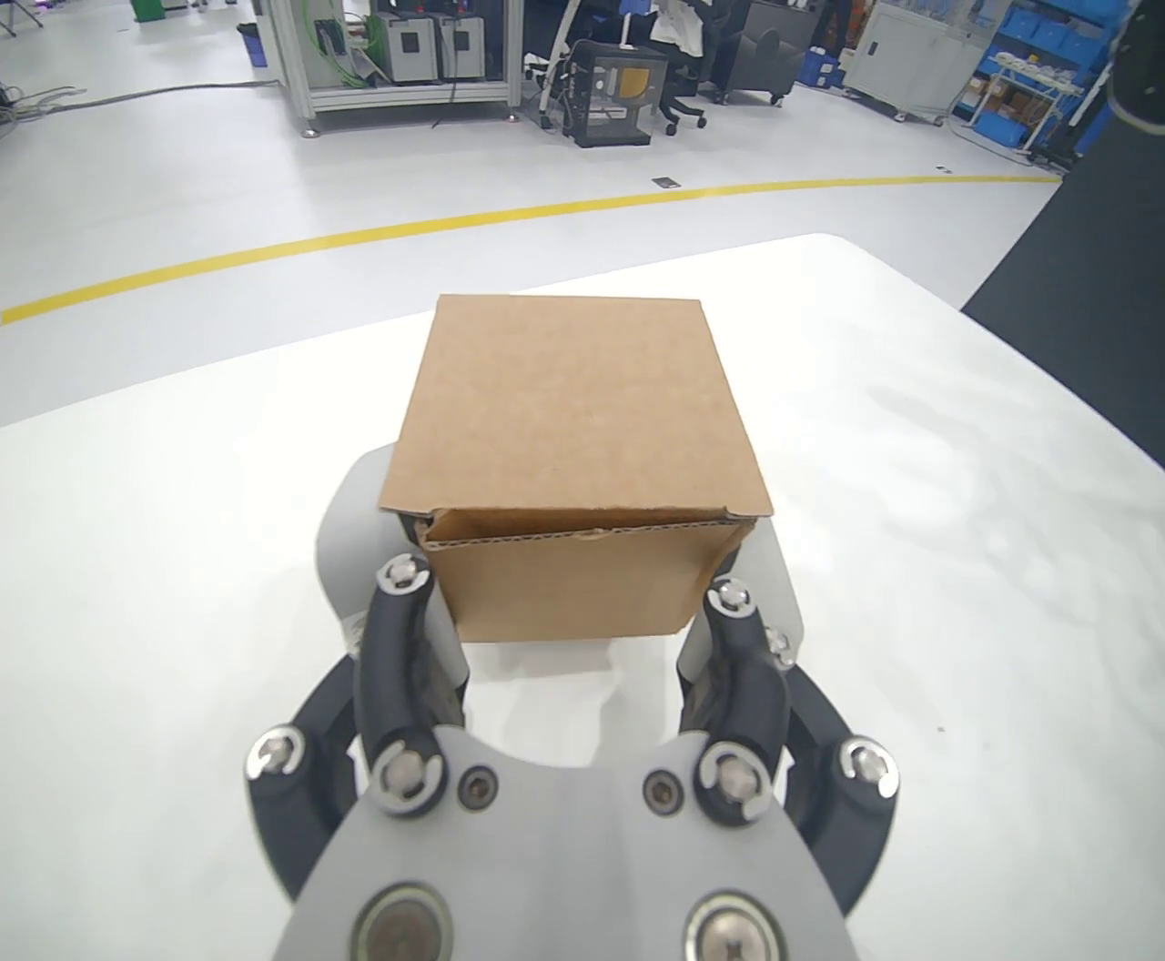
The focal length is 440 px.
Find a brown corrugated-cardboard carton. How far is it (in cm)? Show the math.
Position in the image: (576, 469)
Edges: (390, 468), (758, 468)
Apparent size = 758 − 390 = 368 px
Physical size ≈ 8.0 cm
Depth = focal length × physical size / apparent size = 440 × 8.0 / 368 = 9.6 cm
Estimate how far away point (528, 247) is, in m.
1.654
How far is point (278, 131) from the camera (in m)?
2.126
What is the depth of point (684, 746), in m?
0.063
